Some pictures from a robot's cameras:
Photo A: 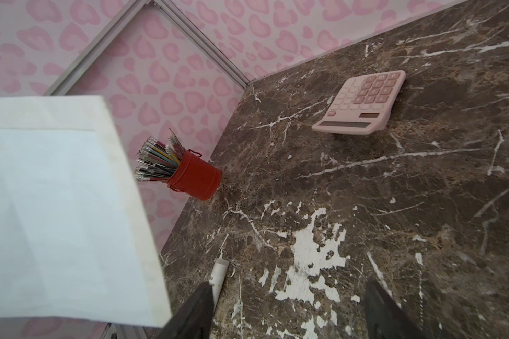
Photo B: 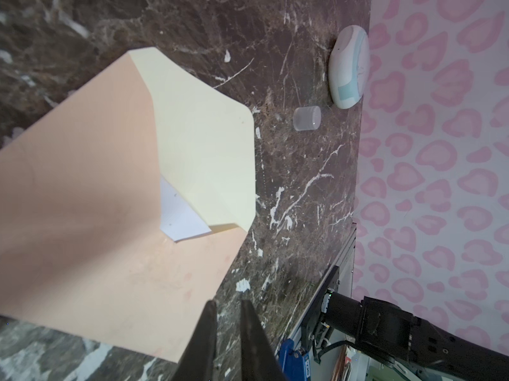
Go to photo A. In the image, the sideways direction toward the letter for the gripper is left.
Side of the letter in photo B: left.
